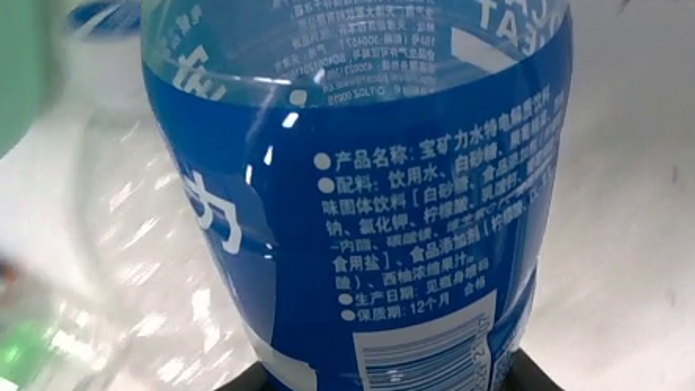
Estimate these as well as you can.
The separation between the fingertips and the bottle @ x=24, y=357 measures 27.8 cm.
